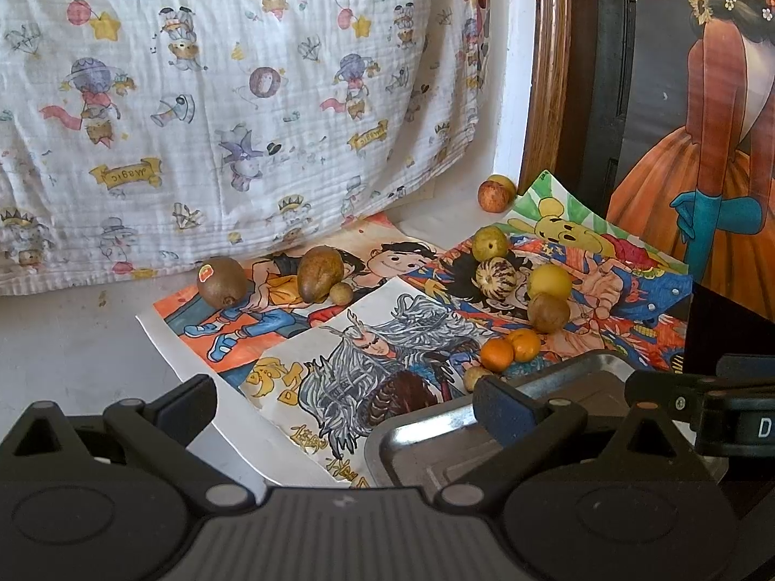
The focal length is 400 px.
<question>What distance separates the brown avocado-shaped fruit near (x=321, y=273) from the printed quilt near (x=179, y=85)? Use a full sentence.</question>
<answer>In the real scene, the brown avocado-shaped fruit and the printed quilt are separated by 25.3 centimetres, point to point.</answer>
<question>In the real world, how wide is the brown avocado-shaped fruit? Use a full sentence.</question>
<answer>To grasp the brown avocado-shaped fruit, the gripper must open about 4.8 centimetres.</answer>
<question>What's the overall length of the brown avocado-shaped fruit? Use a full sentence.</question>
<answer>From one end to the other, the brown avocado-shaped fruit is roughly 6.8 centimetres.</answer>
<question>So which is further, the kiwi or the printed quilt? Use a full sentence.</question>
<answer>Of the kiwi and the printed quilt, the one sitting further away is the kiwi.</answer>
